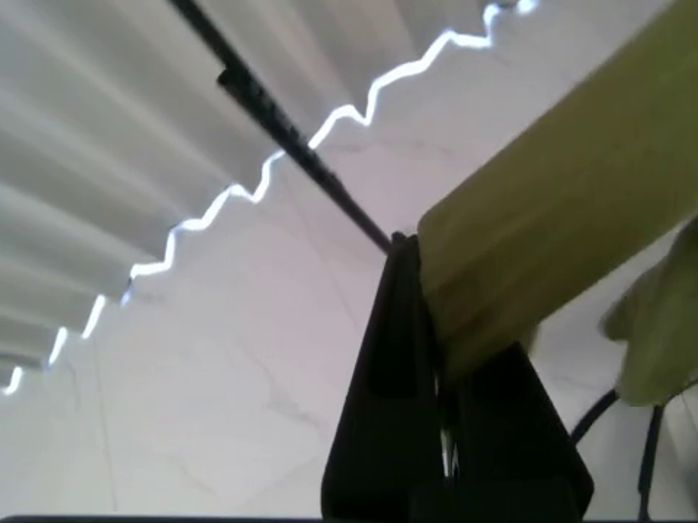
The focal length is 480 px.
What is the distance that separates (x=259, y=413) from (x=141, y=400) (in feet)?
1.371

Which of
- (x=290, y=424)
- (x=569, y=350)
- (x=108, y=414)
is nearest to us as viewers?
(x=569, y=350)

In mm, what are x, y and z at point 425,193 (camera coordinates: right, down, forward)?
(205, -180, 1253)

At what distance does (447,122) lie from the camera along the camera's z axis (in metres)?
1.318

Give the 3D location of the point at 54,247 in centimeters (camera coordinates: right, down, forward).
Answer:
(-82.8, -3.9, 139.5)

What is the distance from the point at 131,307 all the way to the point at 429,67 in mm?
1205

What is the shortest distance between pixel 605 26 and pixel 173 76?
1135 mm

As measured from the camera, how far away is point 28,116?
1.141 metres

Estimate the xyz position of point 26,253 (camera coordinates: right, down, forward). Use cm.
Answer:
(-87.8, -2.2, 135.5)

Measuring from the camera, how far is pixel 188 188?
1.482 meters

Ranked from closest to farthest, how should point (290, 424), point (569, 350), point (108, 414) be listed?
point (569, 350) < point (290, 424) < point (108, 414)

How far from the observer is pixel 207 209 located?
1568 millimetres

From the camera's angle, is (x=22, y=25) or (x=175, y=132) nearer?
(x=22, y=25)

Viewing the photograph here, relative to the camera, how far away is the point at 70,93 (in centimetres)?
113.7

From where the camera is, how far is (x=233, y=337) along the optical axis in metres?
1.345

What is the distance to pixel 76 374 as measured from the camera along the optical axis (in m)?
1.565

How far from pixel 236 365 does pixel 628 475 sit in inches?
37.36

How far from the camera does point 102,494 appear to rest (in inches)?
51.99

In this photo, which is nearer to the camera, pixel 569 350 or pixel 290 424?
pixel 569 350

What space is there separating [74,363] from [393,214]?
1146 millimetres

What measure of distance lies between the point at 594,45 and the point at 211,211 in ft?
4.005

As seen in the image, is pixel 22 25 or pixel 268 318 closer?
pixel 22 25

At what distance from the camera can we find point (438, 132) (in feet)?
4.320
